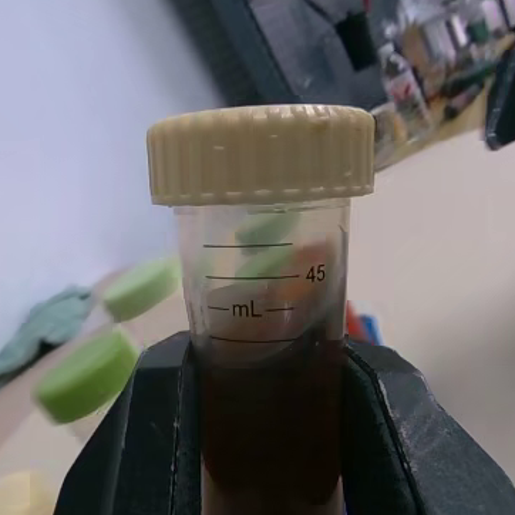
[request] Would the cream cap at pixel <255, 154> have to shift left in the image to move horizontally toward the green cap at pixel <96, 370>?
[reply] Yes.
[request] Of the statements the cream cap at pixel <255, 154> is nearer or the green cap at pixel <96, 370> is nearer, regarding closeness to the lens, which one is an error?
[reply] The green cap is nearer.
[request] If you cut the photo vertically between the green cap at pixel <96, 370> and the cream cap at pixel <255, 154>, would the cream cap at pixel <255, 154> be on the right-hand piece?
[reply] Yes.
